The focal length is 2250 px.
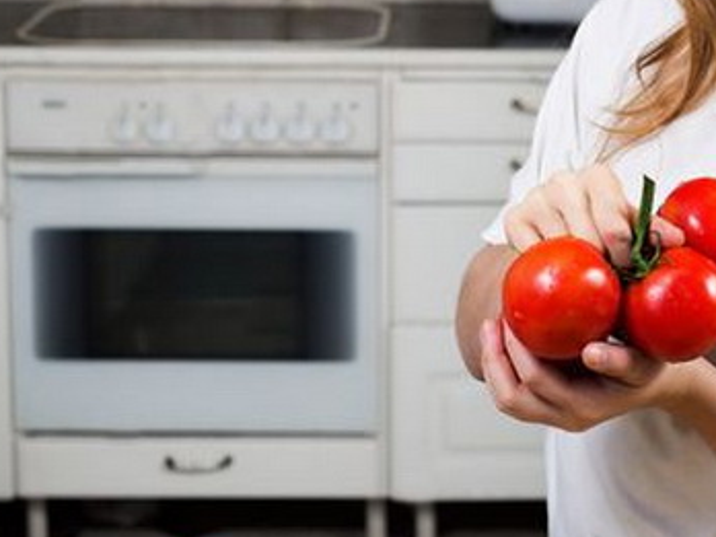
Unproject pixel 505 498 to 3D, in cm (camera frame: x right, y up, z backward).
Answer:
(24, -38, -373)

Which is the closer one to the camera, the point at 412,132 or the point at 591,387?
the point at 591,387

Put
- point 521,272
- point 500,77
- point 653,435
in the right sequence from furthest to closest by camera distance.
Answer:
point 500,77, point 653,435, point 521,272

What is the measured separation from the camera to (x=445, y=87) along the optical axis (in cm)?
352

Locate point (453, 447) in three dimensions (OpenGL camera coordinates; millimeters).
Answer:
(157, -293, -3686)

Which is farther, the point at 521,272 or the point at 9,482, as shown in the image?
the point at 9,482

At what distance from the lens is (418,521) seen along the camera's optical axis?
3756mm

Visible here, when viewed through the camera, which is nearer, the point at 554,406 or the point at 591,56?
the point at 554,406

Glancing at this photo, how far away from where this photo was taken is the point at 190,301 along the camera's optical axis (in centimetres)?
364

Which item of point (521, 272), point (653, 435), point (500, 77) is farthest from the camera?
point (500, 77)

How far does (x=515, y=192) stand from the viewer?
1.62m

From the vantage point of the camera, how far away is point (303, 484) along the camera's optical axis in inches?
146

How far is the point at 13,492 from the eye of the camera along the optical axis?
12.3 feet

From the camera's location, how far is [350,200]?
3566 mm

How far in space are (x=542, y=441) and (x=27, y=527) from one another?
0.91m

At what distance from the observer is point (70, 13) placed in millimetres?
3925

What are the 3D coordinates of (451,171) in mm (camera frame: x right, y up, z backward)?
(148, 153, -3549)

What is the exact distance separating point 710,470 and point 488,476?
220 cm

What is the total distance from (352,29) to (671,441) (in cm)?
230

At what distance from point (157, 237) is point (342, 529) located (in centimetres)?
65

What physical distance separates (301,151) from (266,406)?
1.42ft

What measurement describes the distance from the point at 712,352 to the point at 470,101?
2087 mm

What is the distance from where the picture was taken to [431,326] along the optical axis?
3619 millimetres
